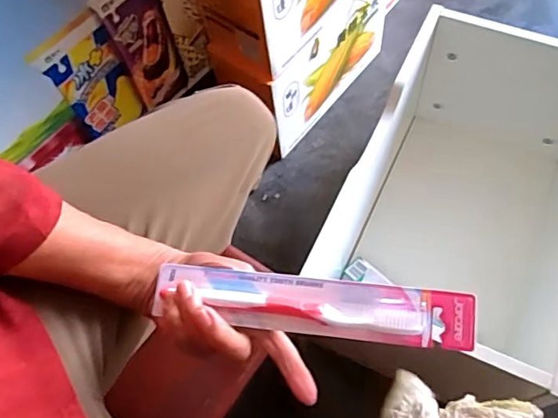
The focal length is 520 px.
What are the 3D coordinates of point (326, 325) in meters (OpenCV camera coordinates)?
(0.035, 0.085, 0.376)

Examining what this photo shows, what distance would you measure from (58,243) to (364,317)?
0.745 ft

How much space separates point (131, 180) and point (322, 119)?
0.602 meters

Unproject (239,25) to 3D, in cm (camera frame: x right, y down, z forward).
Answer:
(-5.5, -26.0, 72.6)

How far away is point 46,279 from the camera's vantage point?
392 mm

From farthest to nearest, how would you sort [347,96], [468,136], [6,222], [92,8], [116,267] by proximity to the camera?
[347,96]
[468,136]
[92,8]
[116,267]
[6,222]

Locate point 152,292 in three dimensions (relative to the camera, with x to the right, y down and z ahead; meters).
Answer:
(-0.099, 0.066, 0.409)

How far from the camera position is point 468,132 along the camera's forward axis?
3.008ft

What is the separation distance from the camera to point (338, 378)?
0.802m

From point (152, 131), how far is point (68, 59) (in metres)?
0.230

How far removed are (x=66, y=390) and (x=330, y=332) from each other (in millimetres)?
191

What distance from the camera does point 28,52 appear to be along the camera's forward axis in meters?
0.589

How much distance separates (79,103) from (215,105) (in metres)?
0.271

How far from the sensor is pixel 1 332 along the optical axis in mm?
376

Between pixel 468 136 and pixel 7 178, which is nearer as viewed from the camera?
pixel 7 178

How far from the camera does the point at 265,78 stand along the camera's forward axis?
0.783 m

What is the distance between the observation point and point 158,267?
1.346 feet

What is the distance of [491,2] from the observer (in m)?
1.100

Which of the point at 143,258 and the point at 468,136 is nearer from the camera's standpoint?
the point at 143,258

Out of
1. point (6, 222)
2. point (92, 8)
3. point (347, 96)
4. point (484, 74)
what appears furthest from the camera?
point (347, 96)

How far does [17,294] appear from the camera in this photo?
0.392m

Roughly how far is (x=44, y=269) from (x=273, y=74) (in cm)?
48.9

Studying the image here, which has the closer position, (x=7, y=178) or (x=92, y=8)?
(x=7, y=178)
